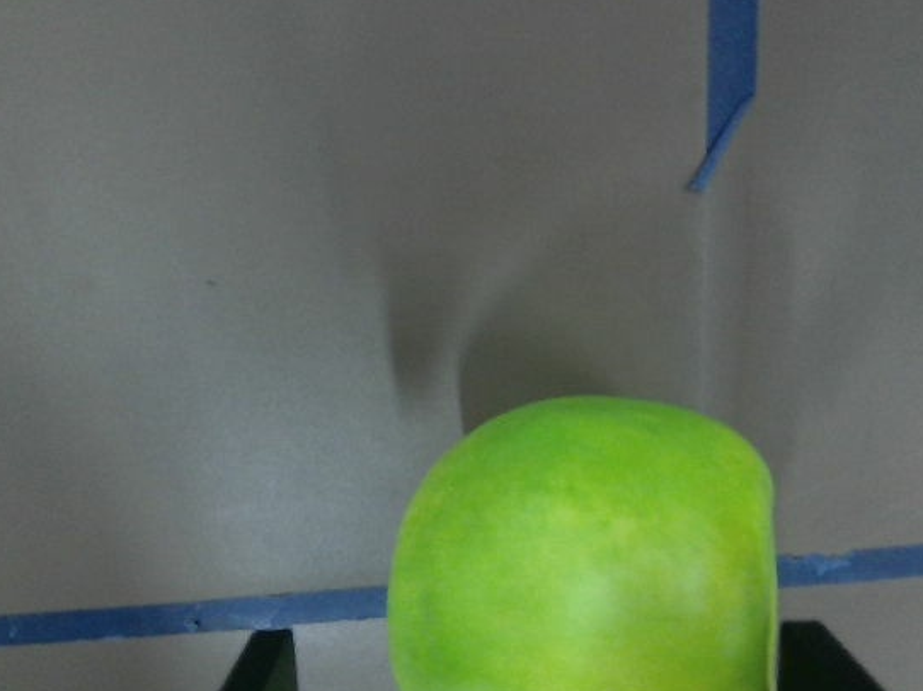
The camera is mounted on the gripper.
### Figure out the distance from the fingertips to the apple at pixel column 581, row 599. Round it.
4 cm

